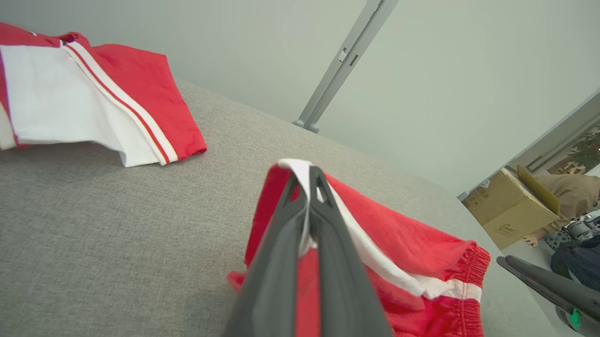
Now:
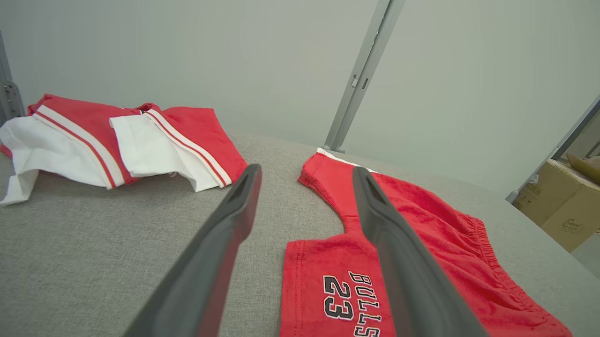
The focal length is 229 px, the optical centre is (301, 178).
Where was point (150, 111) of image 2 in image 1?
[72, 44]
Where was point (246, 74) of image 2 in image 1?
[221, 18]
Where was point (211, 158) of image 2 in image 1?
[153, 123]
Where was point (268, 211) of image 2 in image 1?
[222, 202]
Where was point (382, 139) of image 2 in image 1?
[359, 123]
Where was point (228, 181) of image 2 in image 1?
[172, 158]
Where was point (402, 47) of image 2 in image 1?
[399, 28]
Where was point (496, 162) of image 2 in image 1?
[458, 164]
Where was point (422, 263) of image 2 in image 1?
on the gripper
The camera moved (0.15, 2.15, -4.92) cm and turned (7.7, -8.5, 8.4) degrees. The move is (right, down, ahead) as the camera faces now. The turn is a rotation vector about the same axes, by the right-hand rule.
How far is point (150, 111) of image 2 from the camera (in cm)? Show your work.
Same point in image 1: (72, 44)
Lens distortion: too large to triangulate
Estimated depth ≈ 28.3 cm
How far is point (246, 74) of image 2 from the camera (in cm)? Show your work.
Same point in image 1: (221, 18)
Lens distortion: small
Without the rotation = (221, 18) rotated by (-7.7, 8.5, -8.4) degrees = (244, 75)
Parallax in x = 244 - 246 = -2 px, too small to triangulate
Estimated depth ≈ 61.7 cm
